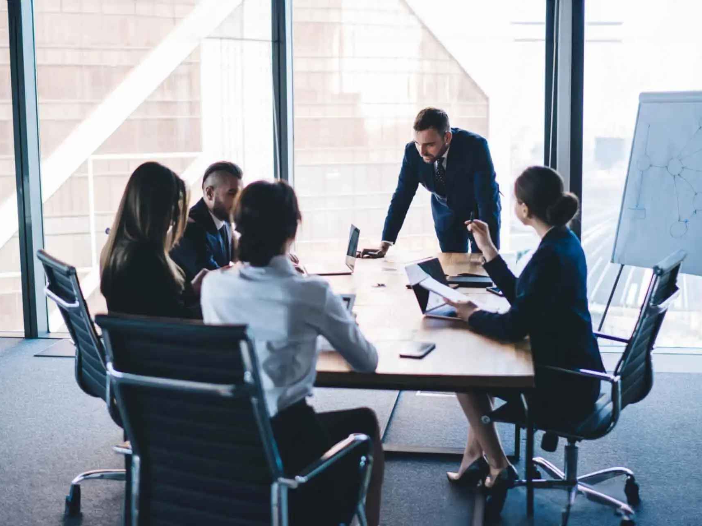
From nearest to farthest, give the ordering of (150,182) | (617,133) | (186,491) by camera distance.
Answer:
(186,491) < (150,182) < (617,133)

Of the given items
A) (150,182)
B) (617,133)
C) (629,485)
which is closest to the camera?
(150,182)

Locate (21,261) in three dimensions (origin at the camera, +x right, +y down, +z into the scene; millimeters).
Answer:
(-2090, -7, 5618)

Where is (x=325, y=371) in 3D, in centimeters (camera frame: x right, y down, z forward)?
(-7, 29, 231)

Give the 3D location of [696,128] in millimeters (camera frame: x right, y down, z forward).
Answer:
(1694, -660, 4274)

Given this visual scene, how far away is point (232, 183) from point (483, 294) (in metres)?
1.09

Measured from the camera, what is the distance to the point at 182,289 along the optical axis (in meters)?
2.67

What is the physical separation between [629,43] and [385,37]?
146 centimetres

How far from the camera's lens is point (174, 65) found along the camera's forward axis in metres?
5.60

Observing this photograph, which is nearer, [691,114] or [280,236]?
[280,236]

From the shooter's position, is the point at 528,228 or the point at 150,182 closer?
the point at 150,182

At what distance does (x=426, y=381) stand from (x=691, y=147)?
264 centimetres

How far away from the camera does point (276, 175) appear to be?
5650 mm

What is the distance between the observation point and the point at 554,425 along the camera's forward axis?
8.90 ft

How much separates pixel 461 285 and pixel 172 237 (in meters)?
1.27

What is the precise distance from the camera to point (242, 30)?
5568mm

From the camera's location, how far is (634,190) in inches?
177

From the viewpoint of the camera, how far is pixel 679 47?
16.3ft

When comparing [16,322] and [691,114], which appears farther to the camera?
[16,322]

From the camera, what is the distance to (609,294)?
4.92 meters

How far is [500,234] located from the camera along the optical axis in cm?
482

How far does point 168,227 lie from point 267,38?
10.2 ft

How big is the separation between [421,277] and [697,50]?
3017 millimetres
